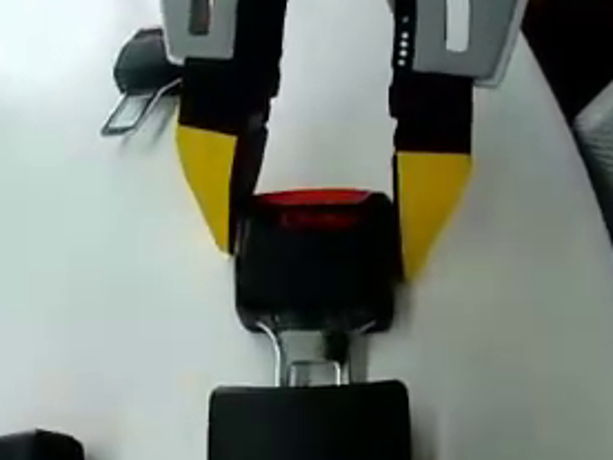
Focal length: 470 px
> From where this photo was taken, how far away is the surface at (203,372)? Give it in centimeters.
14.3cm
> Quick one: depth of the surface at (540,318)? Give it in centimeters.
14.6cm
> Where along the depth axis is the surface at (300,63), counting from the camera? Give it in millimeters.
237mm
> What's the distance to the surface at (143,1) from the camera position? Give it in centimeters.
31.9cm
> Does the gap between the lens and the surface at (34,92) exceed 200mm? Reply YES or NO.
YES
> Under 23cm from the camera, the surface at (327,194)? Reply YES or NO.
YES
